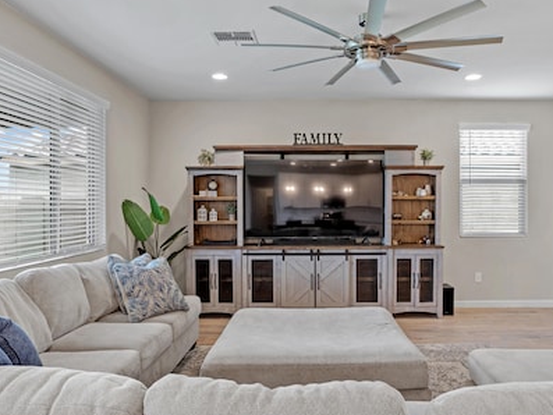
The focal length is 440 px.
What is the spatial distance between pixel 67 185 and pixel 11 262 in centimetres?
93

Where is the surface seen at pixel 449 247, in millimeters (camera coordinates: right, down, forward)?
(2203, 507, 5508)

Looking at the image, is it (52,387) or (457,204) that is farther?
(457,204)

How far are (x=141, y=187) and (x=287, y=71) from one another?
2.33 meters

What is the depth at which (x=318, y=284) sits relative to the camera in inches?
201

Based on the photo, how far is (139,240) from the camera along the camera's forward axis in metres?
4.87

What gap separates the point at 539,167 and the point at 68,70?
5343 millimetres

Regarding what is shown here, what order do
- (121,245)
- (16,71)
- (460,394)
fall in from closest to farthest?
(460,394), (16,71), (121,245)

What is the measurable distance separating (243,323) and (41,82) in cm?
237

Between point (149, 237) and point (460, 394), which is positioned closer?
point (460, 394)

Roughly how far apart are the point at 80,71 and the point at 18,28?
830 millimetres

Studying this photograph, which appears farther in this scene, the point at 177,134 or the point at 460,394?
the point at 177,134

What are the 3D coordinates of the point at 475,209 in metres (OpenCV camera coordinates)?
(2.54, 0.03, 5.51)

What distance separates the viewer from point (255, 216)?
17.9 ft

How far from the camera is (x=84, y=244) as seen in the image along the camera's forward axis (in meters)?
4.22

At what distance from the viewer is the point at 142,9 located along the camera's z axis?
10.1 ft

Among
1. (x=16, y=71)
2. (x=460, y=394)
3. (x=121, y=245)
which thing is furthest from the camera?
(x=121, y=245)

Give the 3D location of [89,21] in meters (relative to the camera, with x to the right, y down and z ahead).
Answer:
(-1.32, -1.32, 3.31)

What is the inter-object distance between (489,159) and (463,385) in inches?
133

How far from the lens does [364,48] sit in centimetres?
276

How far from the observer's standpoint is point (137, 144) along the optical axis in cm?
540

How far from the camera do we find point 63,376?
1153 mm

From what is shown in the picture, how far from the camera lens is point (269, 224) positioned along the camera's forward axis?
546cm
